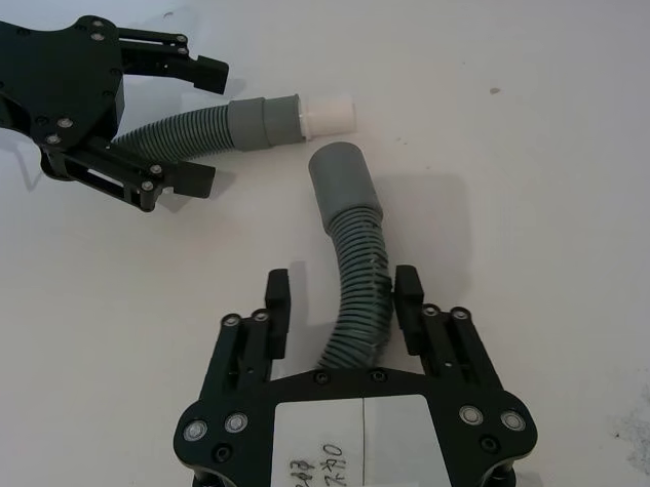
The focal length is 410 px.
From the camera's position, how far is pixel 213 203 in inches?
8.39

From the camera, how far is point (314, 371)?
11.9 centimetres

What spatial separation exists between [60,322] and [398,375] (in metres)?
0.190

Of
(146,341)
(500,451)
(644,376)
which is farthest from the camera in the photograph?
(146,341)

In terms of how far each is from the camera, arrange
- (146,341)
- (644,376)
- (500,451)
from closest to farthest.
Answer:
(500,451), (644,376), (146,341)

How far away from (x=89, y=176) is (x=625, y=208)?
0.745ft

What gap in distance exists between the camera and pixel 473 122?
7.46 inches

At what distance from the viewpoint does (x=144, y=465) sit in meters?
0.176

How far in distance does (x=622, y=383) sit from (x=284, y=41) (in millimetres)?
234

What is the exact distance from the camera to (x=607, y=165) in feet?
0.549

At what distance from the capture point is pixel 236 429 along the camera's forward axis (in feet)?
0.338

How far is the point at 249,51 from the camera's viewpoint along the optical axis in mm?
243

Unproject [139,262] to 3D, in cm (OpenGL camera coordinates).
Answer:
(-9.9, -1.0, -21.3)

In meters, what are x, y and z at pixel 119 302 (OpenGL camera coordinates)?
(-0.107, -0.031, -0.208)

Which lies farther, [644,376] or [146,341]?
[146,341]

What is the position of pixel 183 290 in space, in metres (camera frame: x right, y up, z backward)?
(-0.071, -0.024, -0.201)

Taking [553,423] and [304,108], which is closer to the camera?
[553,423]

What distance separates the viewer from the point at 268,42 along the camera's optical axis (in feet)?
0.791

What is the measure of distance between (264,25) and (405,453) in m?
0.246

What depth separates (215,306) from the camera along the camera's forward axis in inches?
7.60

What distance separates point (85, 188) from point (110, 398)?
12.6 cm

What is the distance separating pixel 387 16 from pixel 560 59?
0.093 meters
